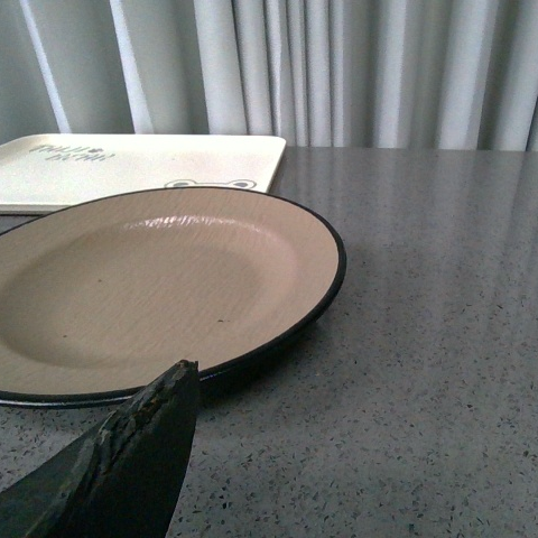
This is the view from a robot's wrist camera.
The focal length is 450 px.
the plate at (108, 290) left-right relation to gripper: left
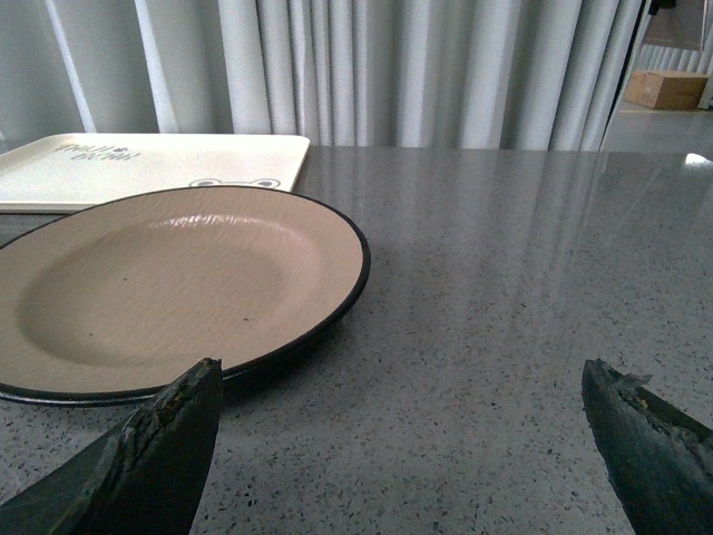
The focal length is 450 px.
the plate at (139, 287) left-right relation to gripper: left
